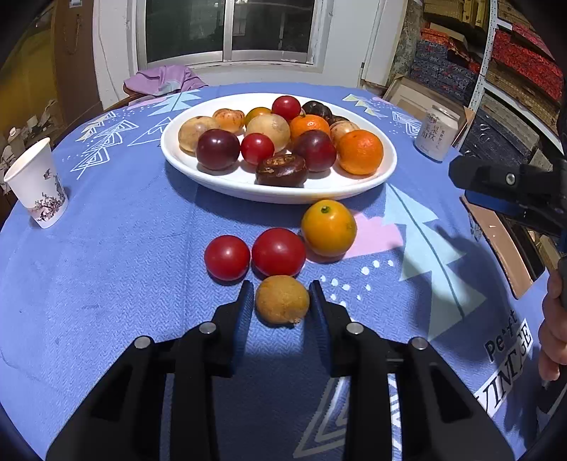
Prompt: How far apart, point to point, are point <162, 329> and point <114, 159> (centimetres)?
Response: 24.2 centimetres

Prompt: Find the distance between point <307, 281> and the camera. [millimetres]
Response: 137 millimetres

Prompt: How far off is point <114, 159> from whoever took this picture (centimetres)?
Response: 21.5 centimetres

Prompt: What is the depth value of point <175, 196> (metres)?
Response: 0.175 metres

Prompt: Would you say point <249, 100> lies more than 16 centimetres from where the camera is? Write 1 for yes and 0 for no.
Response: 1

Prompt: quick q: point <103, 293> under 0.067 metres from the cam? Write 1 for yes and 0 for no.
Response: 0

